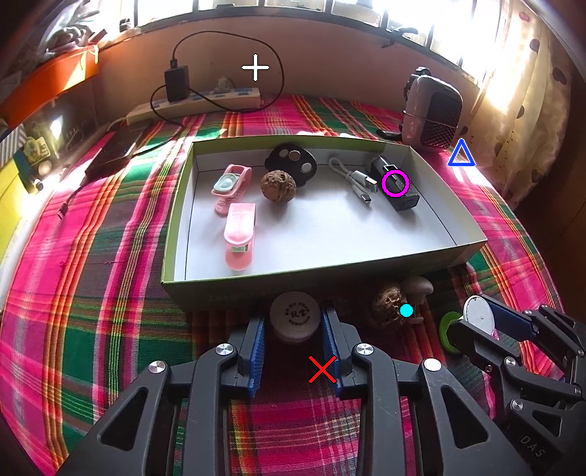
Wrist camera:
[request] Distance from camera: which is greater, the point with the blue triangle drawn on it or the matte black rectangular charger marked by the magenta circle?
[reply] the point with the blue triangle drawn on it
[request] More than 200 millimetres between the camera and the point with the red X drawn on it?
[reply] no
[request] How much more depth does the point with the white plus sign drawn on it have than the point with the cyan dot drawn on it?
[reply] about 243 millimetres
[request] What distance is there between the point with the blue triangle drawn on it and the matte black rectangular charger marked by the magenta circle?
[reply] about 655 millimetres
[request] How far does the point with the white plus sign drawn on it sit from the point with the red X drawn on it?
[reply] about 518 millimetres
